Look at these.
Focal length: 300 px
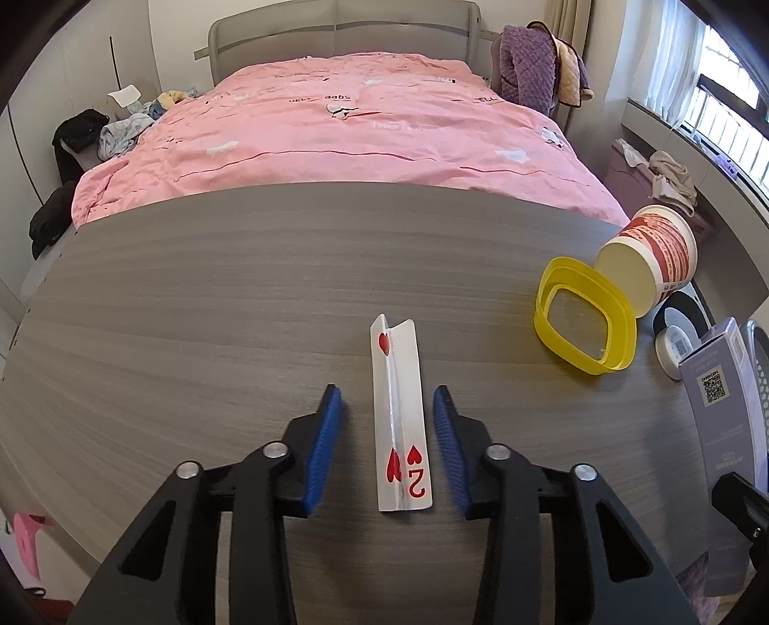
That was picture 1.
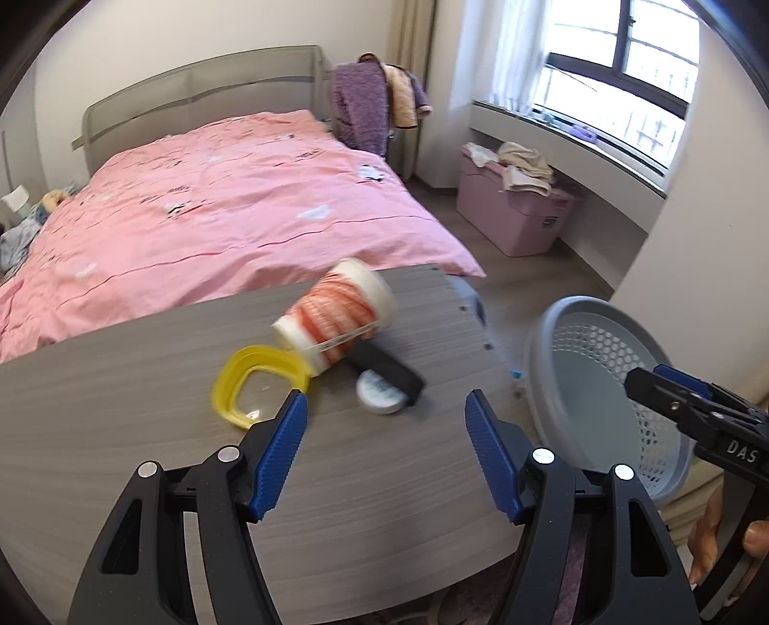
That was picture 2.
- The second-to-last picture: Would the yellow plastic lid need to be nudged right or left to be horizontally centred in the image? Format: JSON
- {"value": "left"}
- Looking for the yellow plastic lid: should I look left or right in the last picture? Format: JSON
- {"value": "left"}
